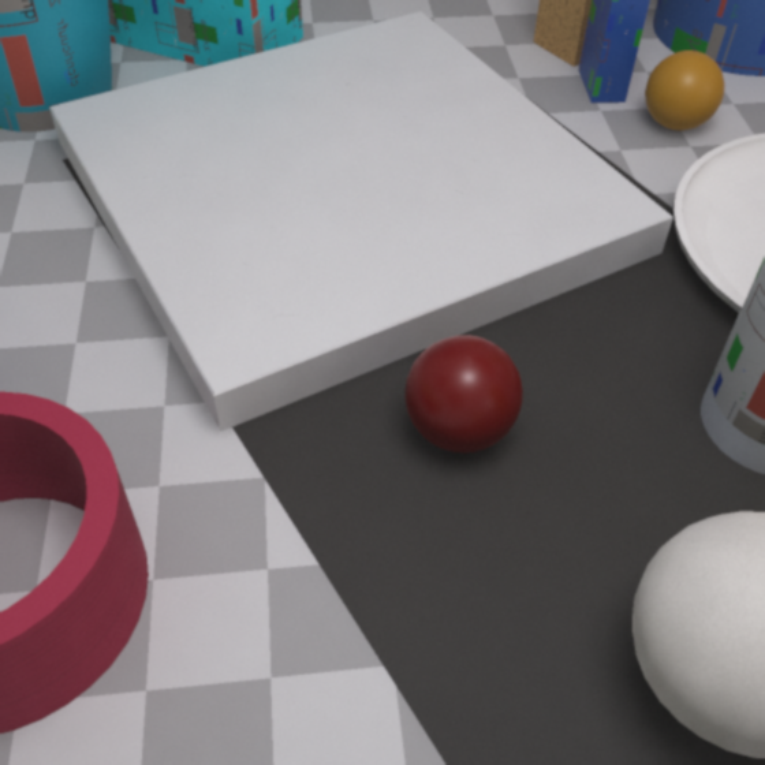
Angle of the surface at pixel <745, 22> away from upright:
0 degrees
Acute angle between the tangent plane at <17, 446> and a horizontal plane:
90 degrees
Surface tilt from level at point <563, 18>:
90 degrees
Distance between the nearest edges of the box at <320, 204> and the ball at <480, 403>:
21 mm
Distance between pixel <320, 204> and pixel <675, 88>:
198 mm
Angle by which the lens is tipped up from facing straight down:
41 degrees
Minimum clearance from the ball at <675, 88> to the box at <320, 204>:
60 mm
